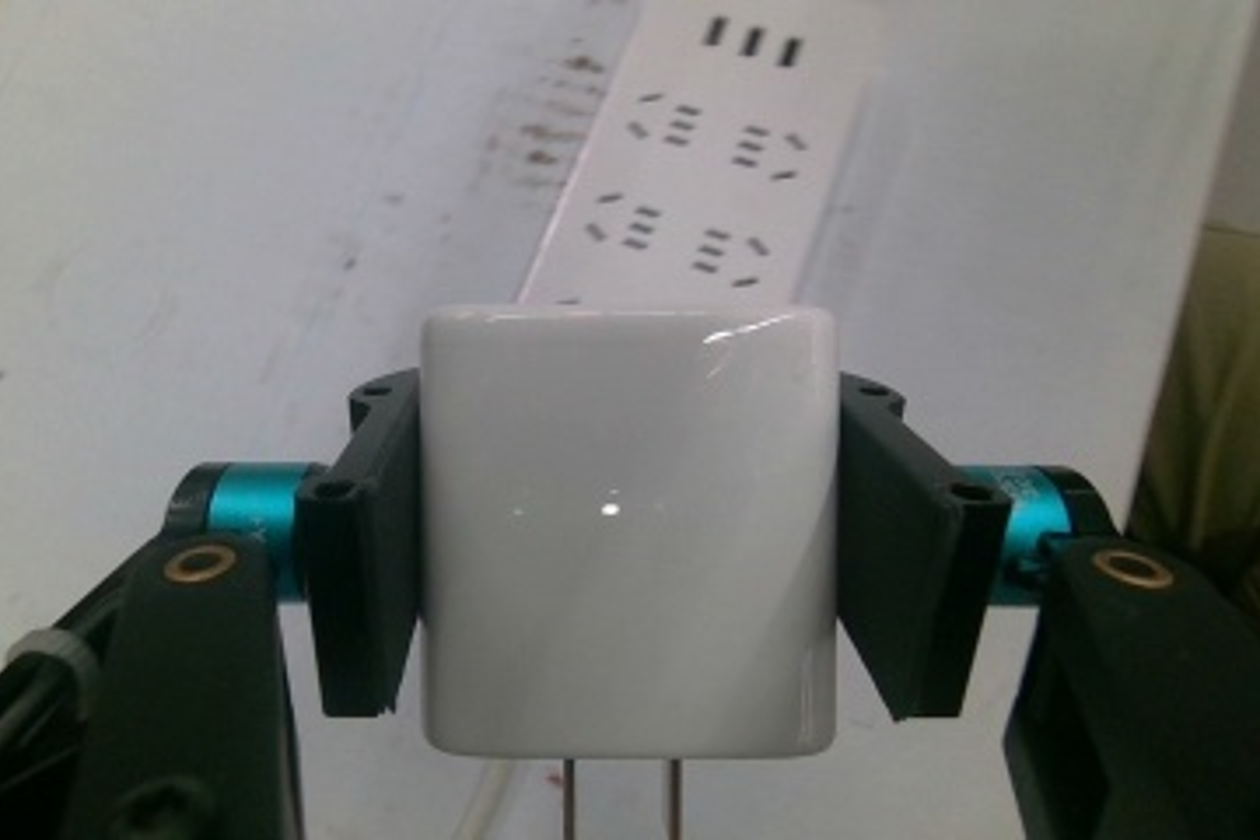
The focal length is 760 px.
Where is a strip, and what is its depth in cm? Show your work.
Location: (719, 159)
Opposite edges: (596, 116), (824, 197)
Apparent span = √((824 - 596)² + (197 - 116)²) = 242 px
Actual span ≈ 8.5 cm
Depth = focal length × actual span / apparent span = 760 × 8.5 / 242 = 26.7 cm
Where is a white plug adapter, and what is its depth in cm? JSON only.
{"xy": [631, 526], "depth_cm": 8.8}
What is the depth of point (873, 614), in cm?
8.4
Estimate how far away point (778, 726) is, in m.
0.09
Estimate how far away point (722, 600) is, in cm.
8.8
